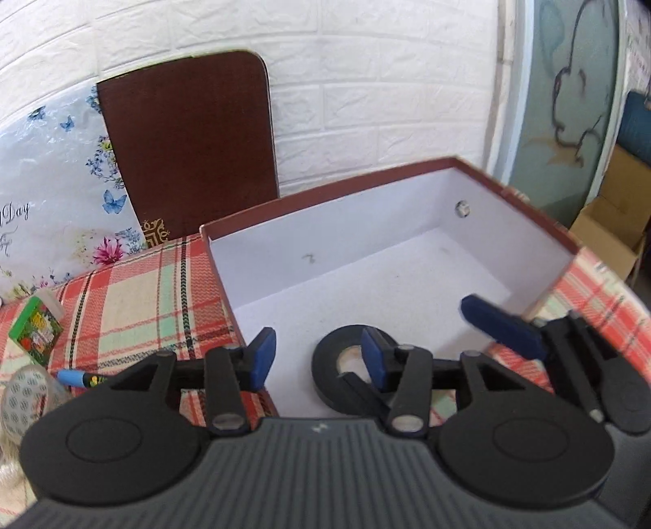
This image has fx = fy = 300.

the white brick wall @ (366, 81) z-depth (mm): 403
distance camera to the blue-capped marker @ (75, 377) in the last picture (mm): 216
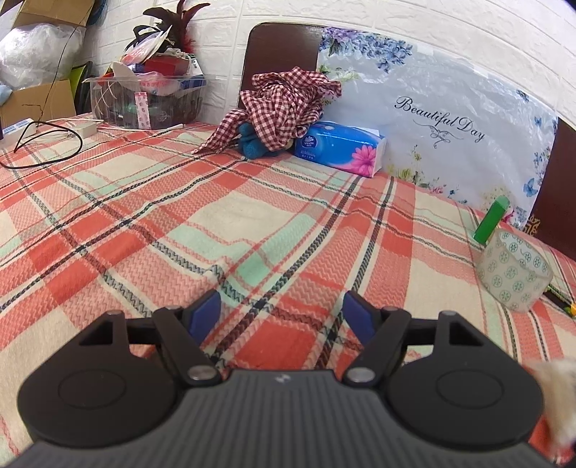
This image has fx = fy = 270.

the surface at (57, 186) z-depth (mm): 240
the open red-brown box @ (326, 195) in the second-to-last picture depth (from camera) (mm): 264
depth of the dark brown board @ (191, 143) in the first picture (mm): 342
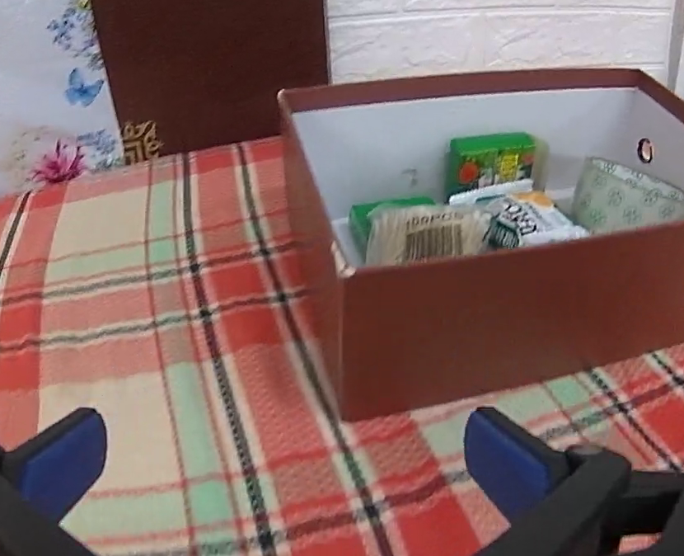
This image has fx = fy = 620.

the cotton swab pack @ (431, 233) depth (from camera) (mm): 359
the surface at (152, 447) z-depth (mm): 303
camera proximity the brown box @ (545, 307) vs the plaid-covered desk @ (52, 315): brown box
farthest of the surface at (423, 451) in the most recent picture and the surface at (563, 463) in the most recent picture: surface at (423, 451) in the most recent picture
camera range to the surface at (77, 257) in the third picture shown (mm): 436
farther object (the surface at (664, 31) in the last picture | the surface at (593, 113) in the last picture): surface at (664, 31) in the last picture
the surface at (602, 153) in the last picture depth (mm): 469
